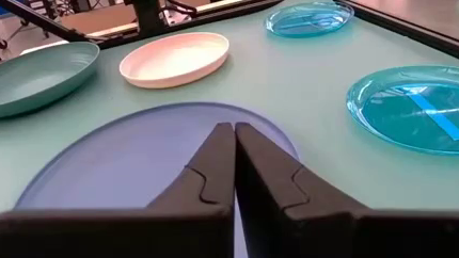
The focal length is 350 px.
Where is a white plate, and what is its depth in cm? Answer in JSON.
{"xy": [173, 61], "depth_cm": 59.9}
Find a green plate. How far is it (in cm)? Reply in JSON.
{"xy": [31, 80], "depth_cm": 65.9}
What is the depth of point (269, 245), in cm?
6.8
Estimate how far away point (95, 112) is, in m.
0.495
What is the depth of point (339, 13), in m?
0.611
